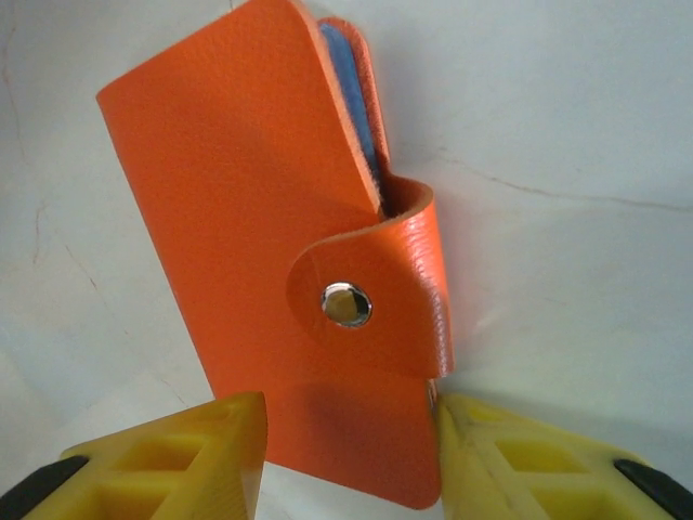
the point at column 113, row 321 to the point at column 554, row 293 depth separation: 9 cm
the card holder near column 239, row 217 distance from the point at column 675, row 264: 8 cm
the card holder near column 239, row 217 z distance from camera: 8 cm
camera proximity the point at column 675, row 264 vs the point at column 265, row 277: the point at column 675, row 264
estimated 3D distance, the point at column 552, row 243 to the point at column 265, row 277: 6 cm
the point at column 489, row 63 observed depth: 7 cm
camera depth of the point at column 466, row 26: 7 cm
